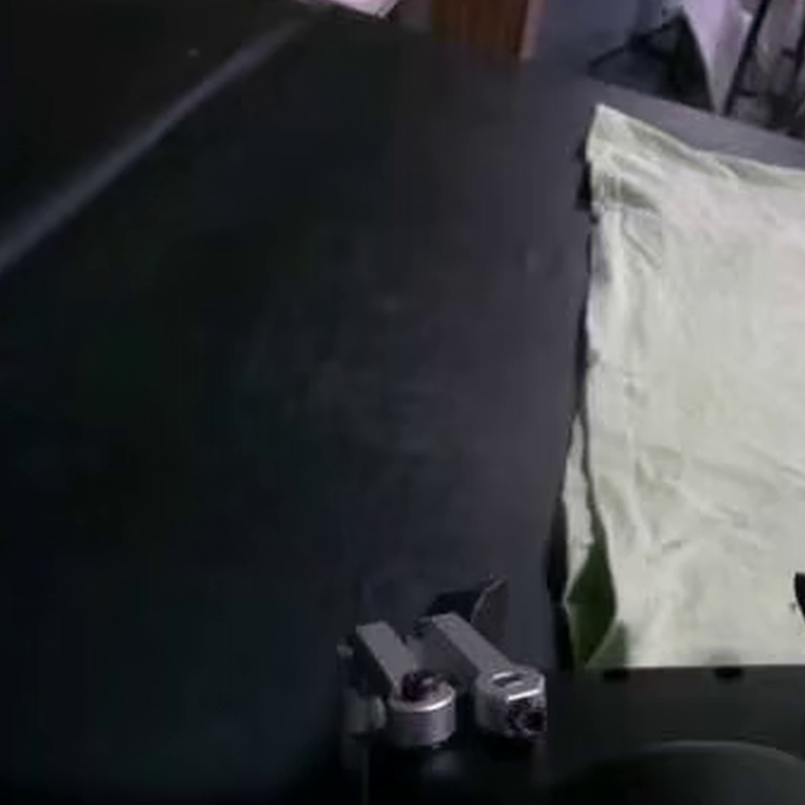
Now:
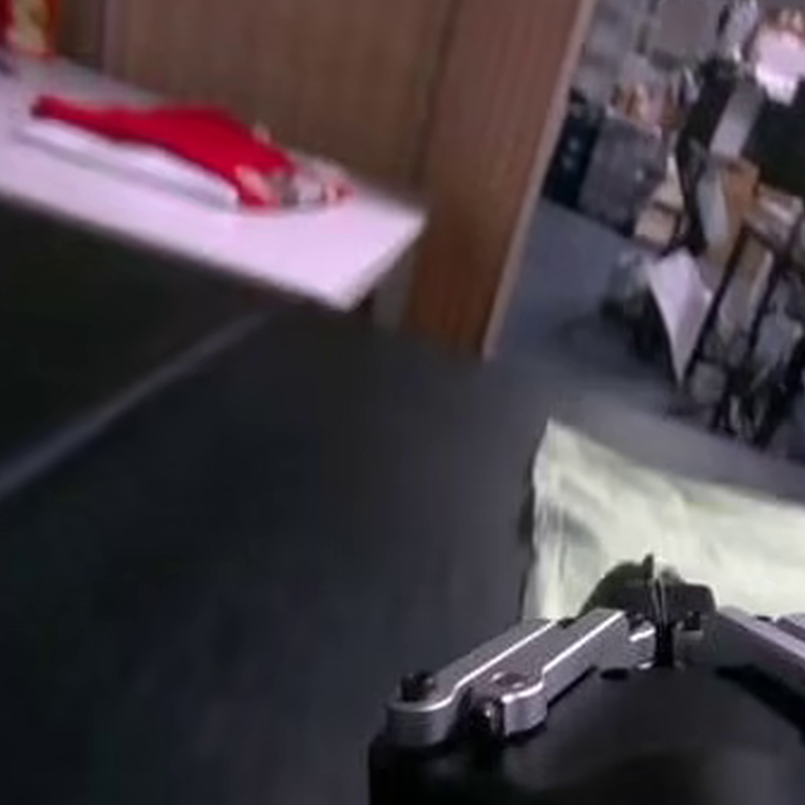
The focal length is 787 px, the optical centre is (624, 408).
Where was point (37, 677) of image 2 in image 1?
[168, 342]
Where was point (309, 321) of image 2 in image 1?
[346, 21]
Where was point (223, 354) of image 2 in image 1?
[260, 63]
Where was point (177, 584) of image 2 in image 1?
[272, 267]
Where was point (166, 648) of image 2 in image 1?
[276, 319]
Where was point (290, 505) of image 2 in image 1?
[361, 200]
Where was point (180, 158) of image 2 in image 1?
out of view
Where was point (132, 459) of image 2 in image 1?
[198, 162]
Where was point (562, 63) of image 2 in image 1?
out of view
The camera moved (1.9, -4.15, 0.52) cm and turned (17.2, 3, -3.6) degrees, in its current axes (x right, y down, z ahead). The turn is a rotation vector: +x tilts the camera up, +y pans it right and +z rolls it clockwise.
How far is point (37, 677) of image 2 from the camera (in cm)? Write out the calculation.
In image 1: (168, 342)
Lens distortion: too large to triangulate
Estimated depth ~ 25.7 cm
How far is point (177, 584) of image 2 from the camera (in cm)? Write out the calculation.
In image 1: (272, 267)
Lens distortion: small
Corrected for the turn = (272, 267) rotated by (-17.2, -3, 3.6) degrees = (228, 481)
Disparity in y = 481 - 584 = -103 px
Pixels from centre = 481 - 408 = 73 px
Depth = (focal length * move down - pixels from centre * move ahead) / disparity = (787 * (-4.15) - 73 * 0.52) / (-103) = (-3266.05 - 37.96) / (-103) = -3304.01 / (-103) = 32.1 cm
